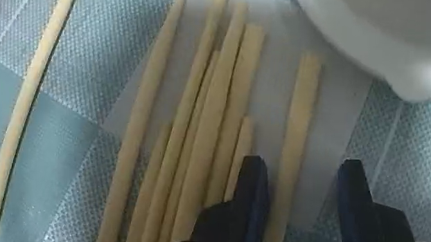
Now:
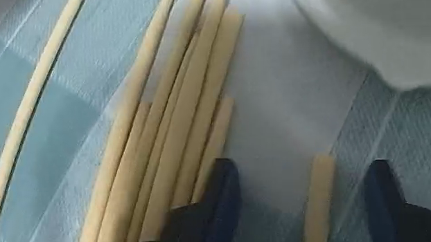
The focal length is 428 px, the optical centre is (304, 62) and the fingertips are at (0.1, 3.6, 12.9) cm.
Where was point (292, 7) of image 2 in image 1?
[296, 16]
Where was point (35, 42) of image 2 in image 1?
[21, 52]
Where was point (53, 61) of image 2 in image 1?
[43, 73]
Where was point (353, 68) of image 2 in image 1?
[361, 78]
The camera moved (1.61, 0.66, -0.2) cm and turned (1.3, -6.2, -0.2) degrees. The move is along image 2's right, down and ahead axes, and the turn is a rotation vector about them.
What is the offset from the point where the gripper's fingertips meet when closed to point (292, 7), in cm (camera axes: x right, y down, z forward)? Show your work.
Same point in image 1: (296, 16)
Lens distortion: small
With the camera's turn undone = (296, 16) rotated by (-1.3, 6.2, 0.2) degrees = (343, 26)
Parallax in x = 343 − 292 = 51 px
Pixels from centre = 343 − 304 = 39 px
Depth = (focal length × move right − pixels from centre × move ahead) / parallax = (428 × 1.61 − 39 × (-0.2)) / 51 = (689.08 − (-7.8)) / 51 = 696.88 / 51 = 13.7 cm
Right of the camera = (x − centre x) × depth / focal length = (292 − 304) × 13.7 / 428 = -0.4 cm
Down from the camera = (y − centre y) × depth / focal length = (7 − 62) × 13.7 / 428 = -1.8 cm
Offset = (right, down, depth) − fingertips = (-0.4, -1.8, 13.7) − (0.1, 3.6, 12.9) = (-0.5, -5.4, 0.8) cm
Would the fingertips close on that exact spot? no
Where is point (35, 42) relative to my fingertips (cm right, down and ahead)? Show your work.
Same point in image 1: (21, 52)
Lens distortion: large, but it has little effect on this depth
With the camera's turn undone = (21, 52) rotated by (-1.3, 6.2, 0.2) degrees = (83, 61)
Parallax in x = 83 − 35 = 48 px
Pixels from centre = 83 − 304 = -221 px
Depth = (focal length × move right − pixels from centre × move ahead) / parallax = (428 × 1.61 − (-221) × (-0.2)) / 48 = (689.08 − 44.2) / 48 = 644.88 / 48 = 13.4 cm
Right of the camera ≈ -9.8 cm
Down from the camera ≈ -0.7 cm
Offset = (right, down, depth) − fingertips = (-9.8, -0.7, 13.4) − (0.1, 3.6, 12.9) = (-9.9, -4.3, 0.5) cm
Would the fingertips close on that exact spot? no
